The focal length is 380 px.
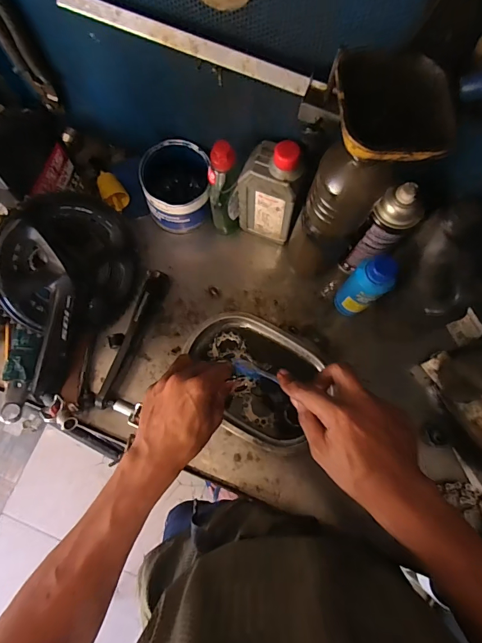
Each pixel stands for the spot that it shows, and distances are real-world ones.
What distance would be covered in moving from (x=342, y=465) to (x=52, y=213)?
442 millimetres

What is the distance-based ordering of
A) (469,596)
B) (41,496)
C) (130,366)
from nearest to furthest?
1. (469,596)
2. (130,366)
3. (41,496)

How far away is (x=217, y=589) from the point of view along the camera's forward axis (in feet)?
1.126

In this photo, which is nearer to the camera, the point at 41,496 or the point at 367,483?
the point at 367,483

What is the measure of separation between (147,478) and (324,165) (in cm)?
35.3

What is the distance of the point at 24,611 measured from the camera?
31.8 cm

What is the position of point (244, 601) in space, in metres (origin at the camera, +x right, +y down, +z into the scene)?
(0.003, 0.235, 0.321)

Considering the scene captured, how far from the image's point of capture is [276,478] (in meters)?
0.522

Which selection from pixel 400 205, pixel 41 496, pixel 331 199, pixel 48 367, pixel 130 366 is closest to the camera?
pixel 331 199

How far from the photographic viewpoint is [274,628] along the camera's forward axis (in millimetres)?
284

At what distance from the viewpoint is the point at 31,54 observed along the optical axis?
50.1 centimetres

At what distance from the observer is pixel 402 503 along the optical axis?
1.061 ft

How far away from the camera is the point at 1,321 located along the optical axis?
0.537 metres

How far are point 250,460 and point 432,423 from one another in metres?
0.259

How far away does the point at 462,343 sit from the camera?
1.889 feet

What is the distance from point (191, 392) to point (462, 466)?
40.3cm

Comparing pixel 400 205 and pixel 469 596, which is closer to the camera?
pixel 469 596

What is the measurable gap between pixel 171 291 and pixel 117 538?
1.131 feet

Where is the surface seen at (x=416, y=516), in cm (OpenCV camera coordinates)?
(14.7, 16.4, 32.0)

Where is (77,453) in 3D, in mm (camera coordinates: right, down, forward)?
(-605, 489, 1414)

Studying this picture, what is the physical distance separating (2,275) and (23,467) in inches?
45.03

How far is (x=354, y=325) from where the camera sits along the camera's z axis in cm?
57.6

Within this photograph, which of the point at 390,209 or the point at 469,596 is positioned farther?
the point at 390,209
